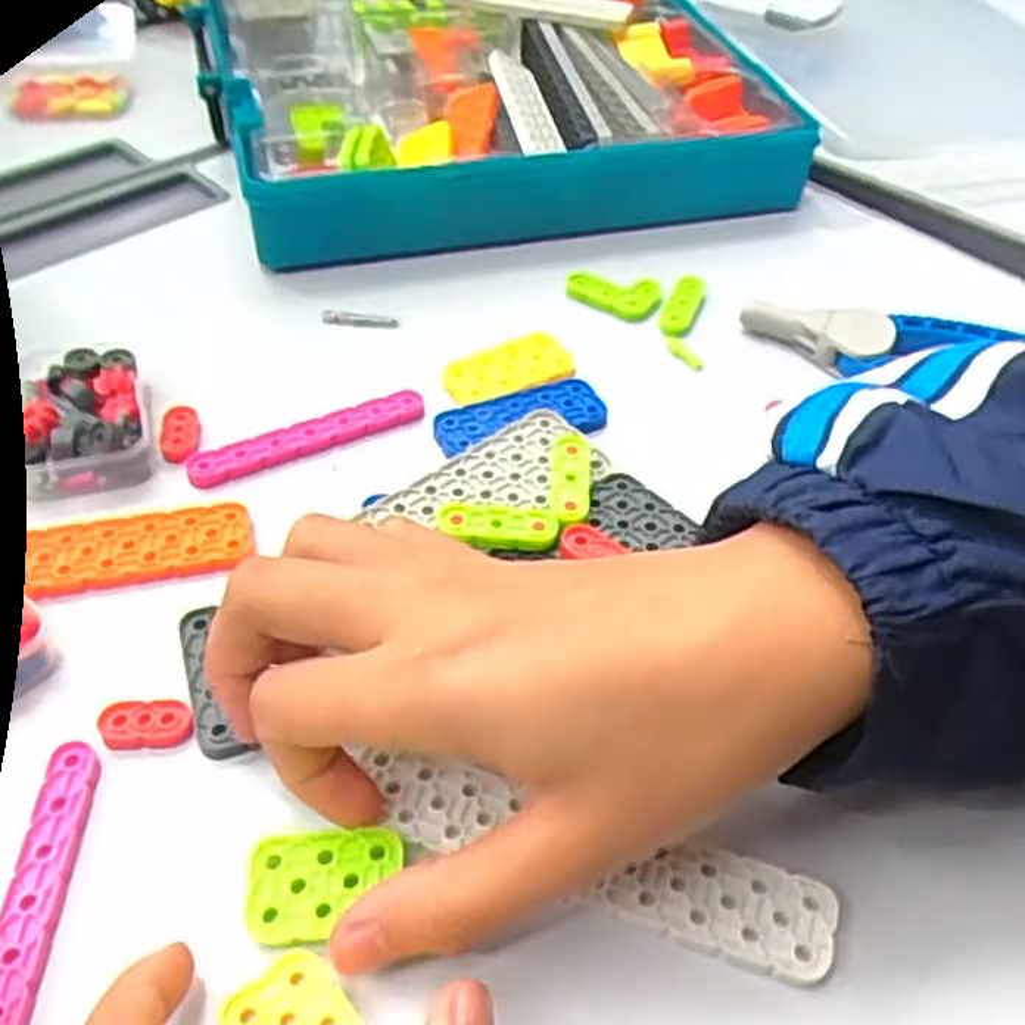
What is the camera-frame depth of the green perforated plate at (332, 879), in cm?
25.1
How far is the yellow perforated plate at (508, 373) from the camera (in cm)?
39.6
